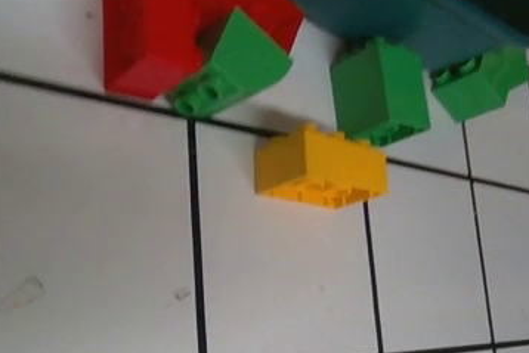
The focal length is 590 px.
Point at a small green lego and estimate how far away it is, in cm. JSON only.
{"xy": [472, 89], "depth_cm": 33.0}
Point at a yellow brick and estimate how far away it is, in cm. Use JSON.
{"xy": [314, 167], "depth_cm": 22.6}
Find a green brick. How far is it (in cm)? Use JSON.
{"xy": [379, 96], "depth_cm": 26.6}
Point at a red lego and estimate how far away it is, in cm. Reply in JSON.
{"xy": [149, 15], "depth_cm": 19.0}
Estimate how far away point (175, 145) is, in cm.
22.4
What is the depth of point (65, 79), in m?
0.201
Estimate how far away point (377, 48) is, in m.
0.268
